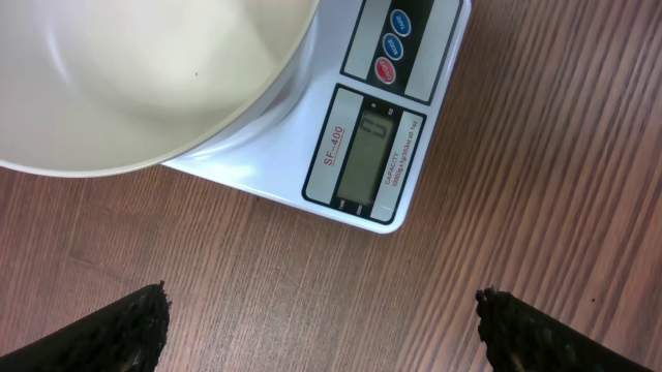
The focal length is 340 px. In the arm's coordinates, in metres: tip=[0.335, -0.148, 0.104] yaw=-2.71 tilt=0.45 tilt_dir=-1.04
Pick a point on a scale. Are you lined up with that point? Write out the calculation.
Scale: pixel (327, 155)
Spot straight below the gripper: (339, 239)
Gap right in the picture ~ -0.007 m
Gap up in the picture ~ 0.050 m
Picture right, in the arm's axes = (cos(yaw), sin(yaw)) = (cos(-2.71), sin(-2.71)) = (-0.908, -0.418)
Picture up, in the arm's axes = (-sin(yaw), cos(yaw)) = (0.418, -0.908)
Move = gap right * picture right + gap up * picture up = -0.007 * (-0.908, -0.418) + 0.050 * (0.418, -0.908) = (0.027, -0.042) m
New position = tip + move = (0.335, -0.148) + (0.027, -0.042) = (0.362, -0.190) m
Distance to move = sqrt(0.027**2 + (-0.042)**2) = 0.050 m
Lined up (within 0.02 m)? 0.050 >= 0.02, so no
